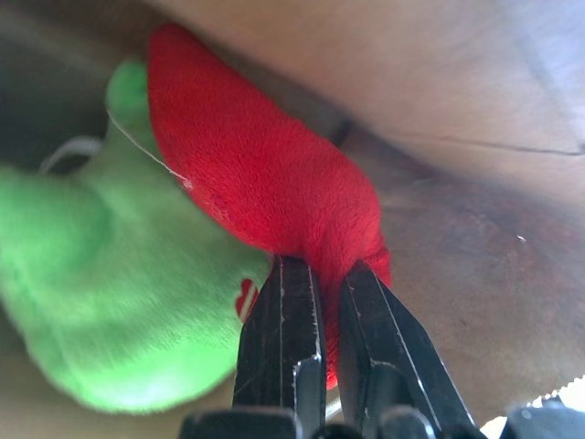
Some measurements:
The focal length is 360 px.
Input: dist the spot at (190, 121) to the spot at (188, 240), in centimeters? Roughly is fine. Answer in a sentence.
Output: Between the spot at (190, 121) and the spot at (188, 240), the distance is 3 centimeters.
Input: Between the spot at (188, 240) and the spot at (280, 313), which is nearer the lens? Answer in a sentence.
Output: From the camera's viewpoint, the closer of the spot at (280, 313) and the spot at (188, 240) is the spot at (280, 313).
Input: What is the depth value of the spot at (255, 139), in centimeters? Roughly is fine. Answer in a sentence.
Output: The spot at (255, 139) has a depth from the camera of 10 centimeters.
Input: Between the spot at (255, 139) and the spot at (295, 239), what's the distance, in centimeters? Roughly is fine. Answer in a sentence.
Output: From the spot at (255, 139) to the spot at (295, 239) it is 3 centimeters.
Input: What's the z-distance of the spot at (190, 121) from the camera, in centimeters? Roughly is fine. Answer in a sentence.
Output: The distance from the camera to the spot at (190, 121) is 10 centimeters.
